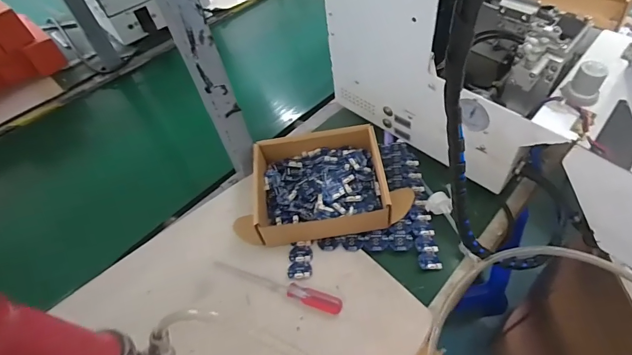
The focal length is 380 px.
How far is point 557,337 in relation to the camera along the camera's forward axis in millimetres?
658

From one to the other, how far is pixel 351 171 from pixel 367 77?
5.59 inches

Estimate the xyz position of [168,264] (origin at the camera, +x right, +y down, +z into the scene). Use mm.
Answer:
(-193, 114, 527)

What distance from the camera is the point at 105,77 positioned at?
0.804 metres

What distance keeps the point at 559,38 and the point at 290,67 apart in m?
1.002

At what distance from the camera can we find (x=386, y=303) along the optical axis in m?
0.436

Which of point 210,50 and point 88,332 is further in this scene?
point 210,50

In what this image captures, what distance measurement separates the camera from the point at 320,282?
1.500ft

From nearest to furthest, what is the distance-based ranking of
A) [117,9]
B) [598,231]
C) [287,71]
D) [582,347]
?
1. [598,231]
2. [582,347]
3. [117,9]
4. [287,71]

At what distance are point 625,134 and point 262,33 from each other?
102.3 centimetres

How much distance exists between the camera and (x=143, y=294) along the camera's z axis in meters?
0.485

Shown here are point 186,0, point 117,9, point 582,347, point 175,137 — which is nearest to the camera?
point 186,0

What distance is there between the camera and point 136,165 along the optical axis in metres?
0.981

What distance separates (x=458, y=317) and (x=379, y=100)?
0.827m

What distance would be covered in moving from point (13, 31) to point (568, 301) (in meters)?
1.154

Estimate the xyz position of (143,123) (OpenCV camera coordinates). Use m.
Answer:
(-0.412, -0.132, 0.947)

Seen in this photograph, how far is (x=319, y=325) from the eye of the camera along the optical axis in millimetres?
425

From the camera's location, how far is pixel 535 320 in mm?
728

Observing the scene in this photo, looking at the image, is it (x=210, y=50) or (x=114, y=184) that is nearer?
(x=210, y=50)

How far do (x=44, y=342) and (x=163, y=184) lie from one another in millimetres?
880

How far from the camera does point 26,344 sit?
188 mm

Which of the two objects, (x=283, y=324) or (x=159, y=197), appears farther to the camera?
(x=159, y=197)

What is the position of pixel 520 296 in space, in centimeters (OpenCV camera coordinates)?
(54.1, 31.4, 96.4)
